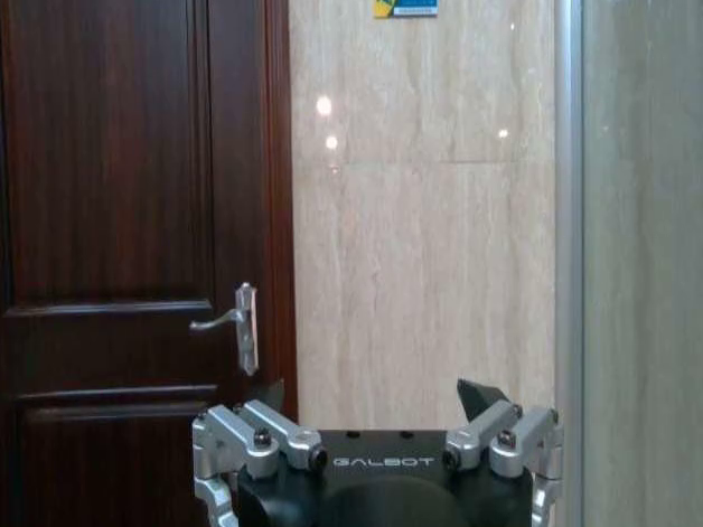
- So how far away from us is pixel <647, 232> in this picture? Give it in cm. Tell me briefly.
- Close to 68.8 cm.
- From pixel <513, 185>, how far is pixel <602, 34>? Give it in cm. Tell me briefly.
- Somewhere around 26.1 cm.
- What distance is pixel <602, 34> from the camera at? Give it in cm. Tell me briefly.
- Roughly 68.1 cm from the viewpoint.
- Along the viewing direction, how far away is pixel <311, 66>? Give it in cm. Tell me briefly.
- 69.0 cm, roughly.
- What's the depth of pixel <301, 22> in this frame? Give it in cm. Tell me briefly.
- Maybe 68.9 cm.
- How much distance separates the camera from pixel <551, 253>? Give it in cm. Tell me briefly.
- Estimated at 71.5 cm.
